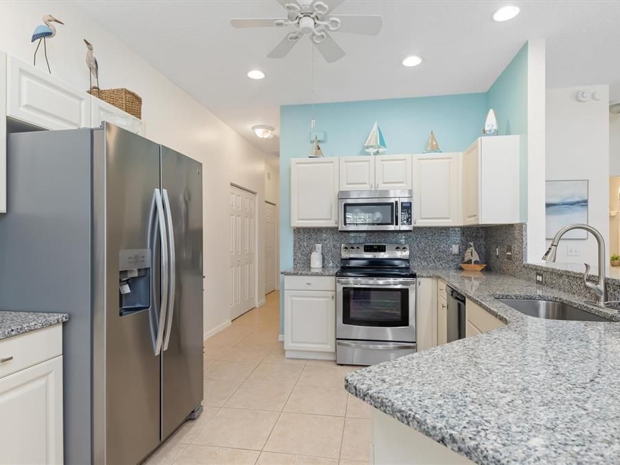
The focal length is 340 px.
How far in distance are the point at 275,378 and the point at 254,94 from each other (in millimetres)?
2825

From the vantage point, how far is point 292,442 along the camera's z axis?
2036mm

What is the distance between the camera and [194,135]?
3.78 meters

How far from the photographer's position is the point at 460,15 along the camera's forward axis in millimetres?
2298

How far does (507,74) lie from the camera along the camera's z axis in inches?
118

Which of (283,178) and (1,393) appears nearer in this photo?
(1,393)

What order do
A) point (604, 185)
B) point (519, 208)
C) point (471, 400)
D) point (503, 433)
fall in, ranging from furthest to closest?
point (604, 185), point (519, 208), point (471, 400), point (503, 433)

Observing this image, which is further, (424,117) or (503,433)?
(424,117)

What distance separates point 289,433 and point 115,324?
1253 millimetres

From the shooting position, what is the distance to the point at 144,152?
180 cm

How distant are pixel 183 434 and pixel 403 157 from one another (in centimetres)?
294

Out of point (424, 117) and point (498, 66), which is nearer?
point (498, 66)

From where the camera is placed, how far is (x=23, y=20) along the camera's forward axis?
198cm

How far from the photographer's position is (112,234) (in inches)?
62.4

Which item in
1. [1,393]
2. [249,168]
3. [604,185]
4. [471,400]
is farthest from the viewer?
[249,168]

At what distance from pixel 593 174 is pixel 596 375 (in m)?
3.41

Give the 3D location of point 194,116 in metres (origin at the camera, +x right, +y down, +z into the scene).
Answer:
(-1.26, -1.28, 3.78)

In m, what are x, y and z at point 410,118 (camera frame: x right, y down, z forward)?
(1.11, -1.25, 3.75)

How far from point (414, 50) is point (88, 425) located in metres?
3.21

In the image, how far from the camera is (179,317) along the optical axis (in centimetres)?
208

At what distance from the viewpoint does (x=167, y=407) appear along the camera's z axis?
196cm

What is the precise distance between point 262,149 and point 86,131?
4550 millimetres

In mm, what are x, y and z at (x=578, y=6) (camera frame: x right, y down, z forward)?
(1758, -1478, 2195)
